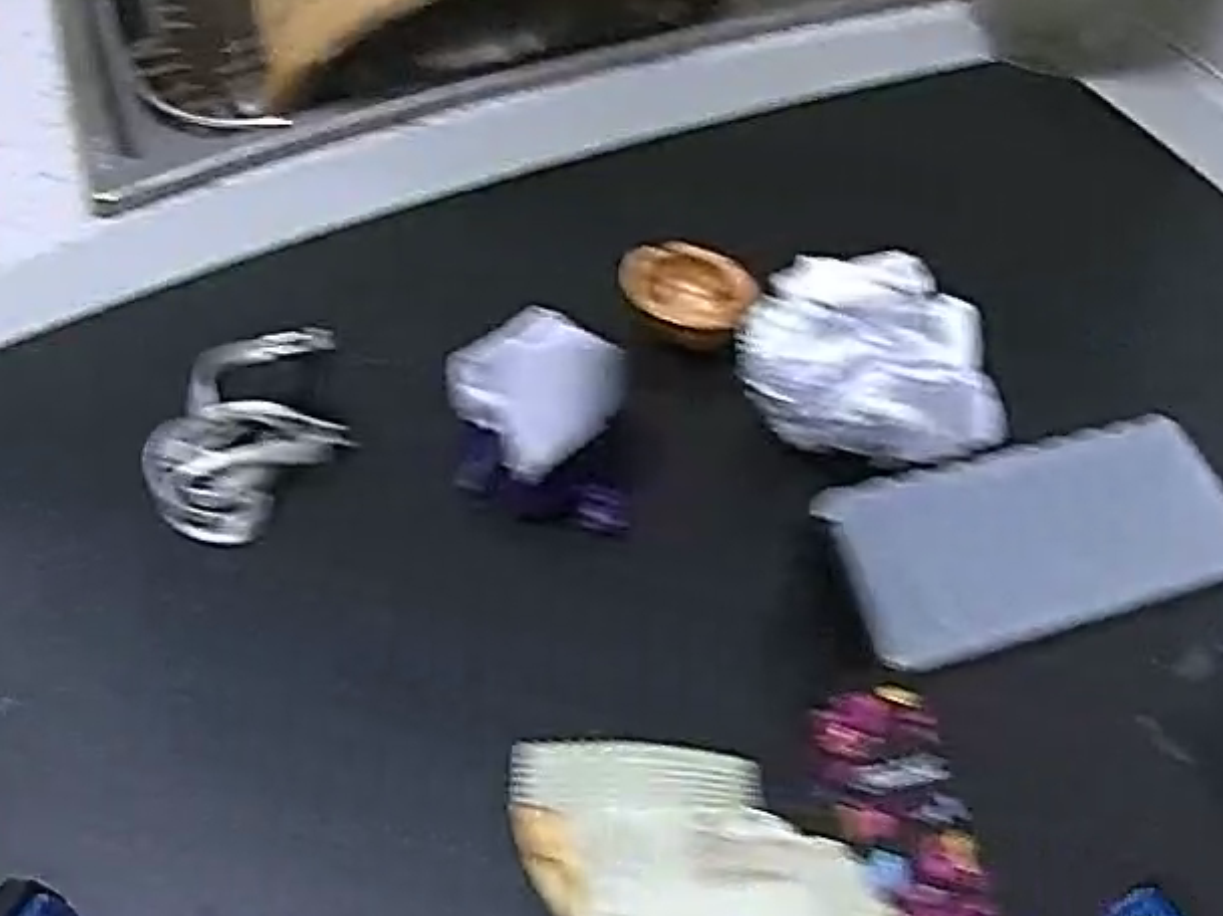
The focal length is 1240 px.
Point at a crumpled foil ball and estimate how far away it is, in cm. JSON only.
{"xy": [868, 362], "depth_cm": 28.6}
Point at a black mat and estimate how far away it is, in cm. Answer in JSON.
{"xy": [225, 804], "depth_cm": 25.9}
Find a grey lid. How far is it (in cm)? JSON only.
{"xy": [1039, 533], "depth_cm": 28.9}
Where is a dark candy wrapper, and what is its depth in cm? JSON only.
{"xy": [918, 864], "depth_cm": 22.3}
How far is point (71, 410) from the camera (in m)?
0.339
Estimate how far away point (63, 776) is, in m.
0.263
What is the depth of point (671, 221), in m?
0.385
